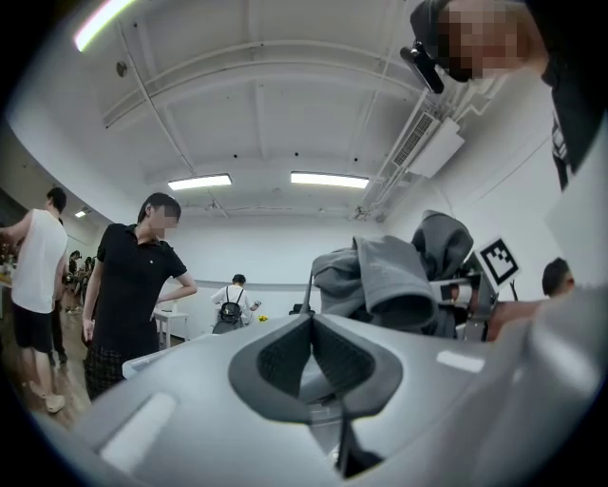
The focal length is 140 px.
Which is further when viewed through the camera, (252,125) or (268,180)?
(268,180)

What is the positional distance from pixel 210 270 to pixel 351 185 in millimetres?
3263

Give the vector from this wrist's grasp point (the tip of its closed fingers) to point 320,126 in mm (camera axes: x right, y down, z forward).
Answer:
(204, -1743, 1609)

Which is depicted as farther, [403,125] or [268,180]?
[268,180]

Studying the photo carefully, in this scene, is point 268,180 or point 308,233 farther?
point 308,233

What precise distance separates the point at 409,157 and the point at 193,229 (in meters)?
4.60

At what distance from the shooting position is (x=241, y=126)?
1.63 metres

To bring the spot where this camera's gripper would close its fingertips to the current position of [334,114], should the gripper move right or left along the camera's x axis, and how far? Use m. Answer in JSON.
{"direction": "right", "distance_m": 0.388}

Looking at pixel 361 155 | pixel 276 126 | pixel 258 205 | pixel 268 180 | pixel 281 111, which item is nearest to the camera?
pixel 281 111

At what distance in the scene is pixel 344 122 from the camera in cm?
164.7

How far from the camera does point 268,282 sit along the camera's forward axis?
9.276ft

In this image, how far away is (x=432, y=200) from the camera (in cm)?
194.3

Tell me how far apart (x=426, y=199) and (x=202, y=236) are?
15.750 ft

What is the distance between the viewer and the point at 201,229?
3082 millimetres

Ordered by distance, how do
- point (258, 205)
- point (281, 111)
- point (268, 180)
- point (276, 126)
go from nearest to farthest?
point (281, 111) < point (276, 126) < point (268, 180) < point (258, 205)

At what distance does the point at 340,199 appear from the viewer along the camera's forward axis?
302.4cm

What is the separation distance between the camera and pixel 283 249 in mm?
3051

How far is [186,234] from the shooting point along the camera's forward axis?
3.01 meters

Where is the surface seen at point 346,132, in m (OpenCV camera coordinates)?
(0.605, -1.662, 1.795)

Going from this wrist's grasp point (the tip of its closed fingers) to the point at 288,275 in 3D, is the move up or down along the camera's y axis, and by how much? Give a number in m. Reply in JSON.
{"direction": "down", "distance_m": 0.603}

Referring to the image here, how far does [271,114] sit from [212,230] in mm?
2779

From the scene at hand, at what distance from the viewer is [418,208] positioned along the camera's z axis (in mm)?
2288

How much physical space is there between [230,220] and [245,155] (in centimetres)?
165.7

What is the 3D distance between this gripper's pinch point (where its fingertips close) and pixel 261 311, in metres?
3.00

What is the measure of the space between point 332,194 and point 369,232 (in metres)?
1.28

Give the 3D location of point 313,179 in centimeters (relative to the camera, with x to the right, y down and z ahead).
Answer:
(11.5, -91.4, 193.6)

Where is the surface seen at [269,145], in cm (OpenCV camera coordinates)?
(-57.5, -155.2, 196.5)
